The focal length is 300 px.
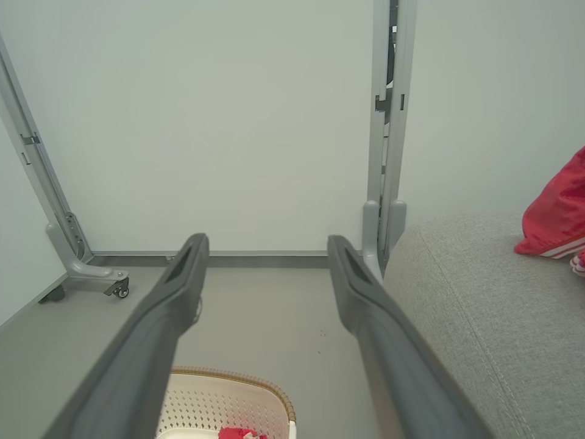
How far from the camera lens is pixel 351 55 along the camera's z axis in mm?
730

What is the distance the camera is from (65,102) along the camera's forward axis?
32.28 inches

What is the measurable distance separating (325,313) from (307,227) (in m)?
0.266

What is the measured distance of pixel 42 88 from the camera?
0.805m

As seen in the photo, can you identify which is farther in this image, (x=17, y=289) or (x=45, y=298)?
(x=45, y=298)

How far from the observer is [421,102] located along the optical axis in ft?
2.482

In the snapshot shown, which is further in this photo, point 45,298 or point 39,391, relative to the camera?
point 45,298

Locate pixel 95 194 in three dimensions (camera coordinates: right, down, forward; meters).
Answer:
(-0.671, -0.088, 0.948)

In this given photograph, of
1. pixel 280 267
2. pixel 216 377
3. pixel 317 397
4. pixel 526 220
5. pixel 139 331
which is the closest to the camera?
pixel 139 331

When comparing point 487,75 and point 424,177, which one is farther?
point 424,177

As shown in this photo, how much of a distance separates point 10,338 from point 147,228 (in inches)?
21.24

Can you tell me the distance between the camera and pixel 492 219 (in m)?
0.482

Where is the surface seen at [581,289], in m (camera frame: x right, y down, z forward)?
(0.296, 0.072, 0.316)

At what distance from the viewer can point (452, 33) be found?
0.693 metres

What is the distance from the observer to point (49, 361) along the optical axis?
69.2 cm

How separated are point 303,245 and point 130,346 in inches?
35.71

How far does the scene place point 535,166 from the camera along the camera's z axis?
2.601 ft

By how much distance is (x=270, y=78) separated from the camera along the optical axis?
762 mm

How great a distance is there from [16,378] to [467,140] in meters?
1.307

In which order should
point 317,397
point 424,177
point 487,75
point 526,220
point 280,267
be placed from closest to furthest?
1. point 526,220
2. point 317,397
3. point 487,75
4. point 424,177
5. point 280,267

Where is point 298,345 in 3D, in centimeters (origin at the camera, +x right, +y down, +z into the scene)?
(1.7, 31.9, 73.2)

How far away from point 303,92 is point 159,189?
20.67 inches

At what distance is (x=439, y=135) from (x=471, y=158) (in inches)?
4.09
